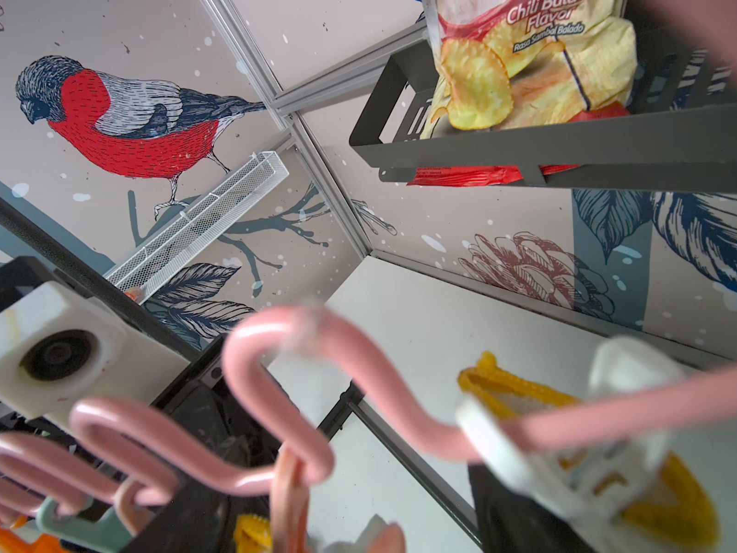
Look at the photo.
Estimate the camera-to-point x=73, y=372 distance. 10.9 centimetres
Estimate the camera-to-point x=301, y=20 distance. 50.3 centimetres
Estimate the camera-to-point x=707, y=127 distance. 14.9 centimetres
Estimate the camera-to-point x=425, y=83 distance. 38.2 centimetres
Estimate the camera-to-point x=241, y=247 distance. 72.6 centimetres
